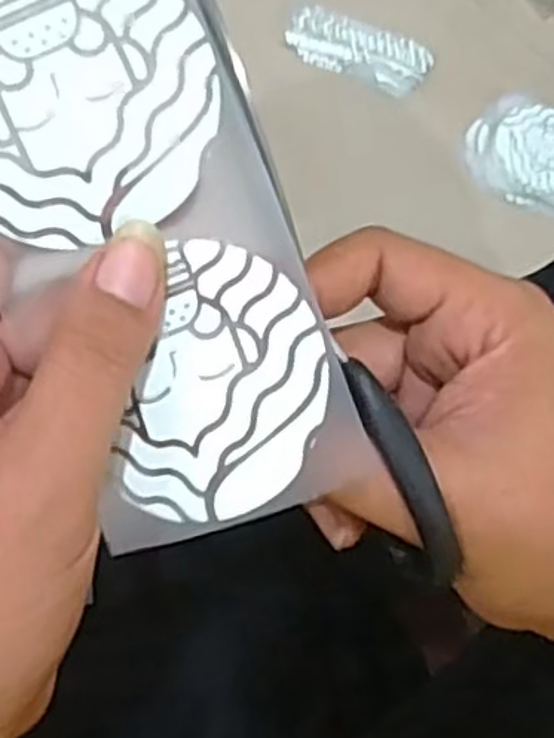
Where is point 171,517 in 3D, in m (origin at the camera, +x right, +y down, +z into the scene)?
(-0.026, 0.036, 0.220)

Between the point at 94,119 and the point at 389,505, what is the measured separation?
12.3 cm

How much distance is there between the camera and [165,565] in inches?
18.50

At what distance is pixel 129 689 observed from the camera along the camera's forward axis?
449mm

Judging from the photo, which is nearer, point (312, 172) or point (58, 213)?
point (58, 213)

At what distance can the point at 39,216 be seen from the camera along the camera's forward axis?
0.684 ft

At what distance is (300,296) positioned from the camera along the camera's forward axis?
0.21 metres

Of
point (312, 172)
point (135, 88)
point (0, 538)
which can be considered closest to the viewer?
point (0, 538)

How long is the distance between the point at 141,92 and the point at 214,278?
0.05m

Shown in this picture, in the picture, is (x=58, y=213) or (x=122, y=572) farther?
(x=122, y=572)

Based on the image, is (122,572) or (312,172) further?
(312,172)

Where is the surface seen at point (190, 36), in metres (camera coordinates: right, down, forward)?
(-0.020, -0.078, 0.205)

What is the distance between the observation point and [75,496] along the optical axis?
0.19 metres

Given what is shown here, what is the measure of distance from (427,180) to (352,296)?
1.459ft

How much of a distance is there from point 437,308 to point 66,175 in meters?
0.12

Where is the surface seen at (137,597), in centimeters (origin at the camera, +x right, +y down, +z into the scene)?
(-7.3, 11.8, 46.3)

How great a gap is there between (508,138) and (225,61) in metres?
0.53

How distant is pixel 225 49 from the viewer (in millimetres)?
205

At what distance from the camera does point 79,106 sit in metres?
0.20

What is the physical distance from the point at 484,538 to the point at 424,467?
2.8 centimetres

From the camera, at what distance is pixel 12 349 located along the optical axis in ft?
0.71

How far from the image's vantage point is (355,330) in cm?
28.6

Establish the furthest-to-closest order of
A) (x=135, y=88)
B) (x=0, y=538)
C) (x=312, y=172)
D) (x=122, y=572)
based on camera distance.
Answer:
(x=312, y=172)
(x=122, y=572)
(x=135, y=88)
(x=0, y=538)
